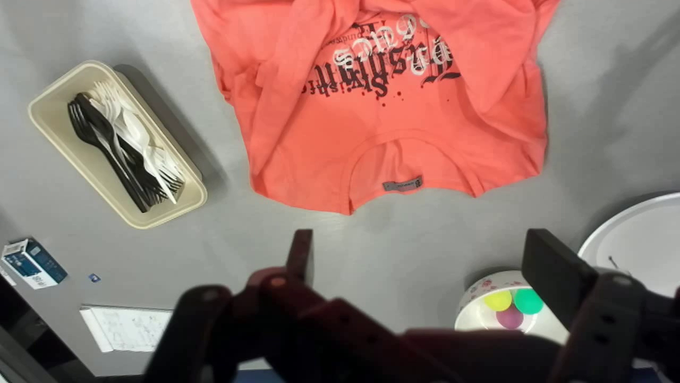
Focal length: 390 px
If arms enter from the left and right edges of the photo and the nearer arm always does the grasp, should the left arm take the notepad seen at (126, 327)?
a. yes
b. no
a
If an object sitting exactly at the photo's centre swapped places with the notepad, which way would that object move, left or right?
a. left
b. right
a
